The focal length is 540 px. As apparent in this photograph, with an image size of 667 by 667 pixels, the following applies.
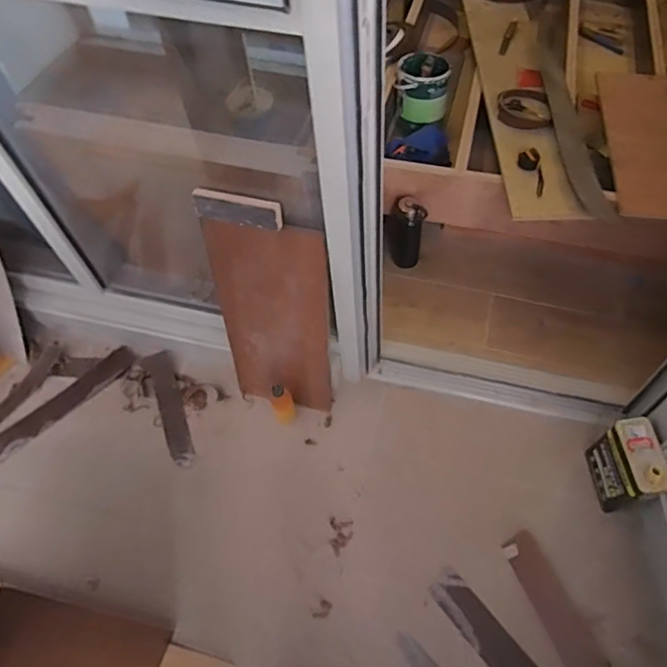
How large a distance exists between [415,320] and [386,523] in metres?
0.58

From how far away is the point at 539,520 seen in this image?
1.35m

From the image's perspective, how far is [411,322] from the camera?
1624 mm

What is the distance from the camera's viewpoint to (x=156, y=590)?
1338 millimetres

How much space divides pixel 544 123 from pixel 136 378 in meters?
1.36

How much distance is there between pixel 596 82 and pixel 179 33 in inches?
53.79

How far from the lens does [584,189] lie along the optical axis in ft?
4.02

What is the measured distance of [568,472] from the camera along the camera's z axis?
1.36 meters

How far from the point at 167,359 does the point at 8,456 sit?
440mm

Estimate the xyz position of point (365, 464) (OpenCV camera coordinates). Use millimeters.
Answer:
(91, 328, 1430)

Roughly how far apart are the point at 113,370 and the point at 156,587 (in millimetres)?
585

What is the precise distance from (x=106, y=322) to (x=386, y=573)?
1.01 m

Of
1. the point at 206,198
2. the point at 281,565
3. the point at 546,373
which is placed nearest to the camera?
the point at 206,198

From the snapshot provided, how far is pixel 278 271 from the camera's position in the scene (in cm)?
115.9

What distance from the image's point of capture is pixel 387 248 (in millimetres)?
1628

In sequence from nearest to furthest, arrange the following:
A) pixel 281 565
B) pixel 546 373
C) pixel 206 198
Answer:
1. pixel 206 198
2. pixel 281 565
3. pixel 546 373

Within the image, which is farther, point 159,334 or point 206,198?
point 159,334

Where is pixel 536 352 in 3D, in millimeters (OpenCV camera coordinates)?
(587, 52, 1503)

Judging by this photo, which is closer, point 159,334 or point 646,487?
point 646,487

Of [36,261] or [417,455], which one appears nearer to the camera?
[417,455]

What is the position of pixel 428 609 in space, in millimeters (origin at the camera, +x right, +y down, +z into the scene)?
(217, 597, 1239)

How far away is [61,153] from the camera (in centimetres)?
164.3

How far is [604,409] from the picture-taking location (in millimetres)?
1386
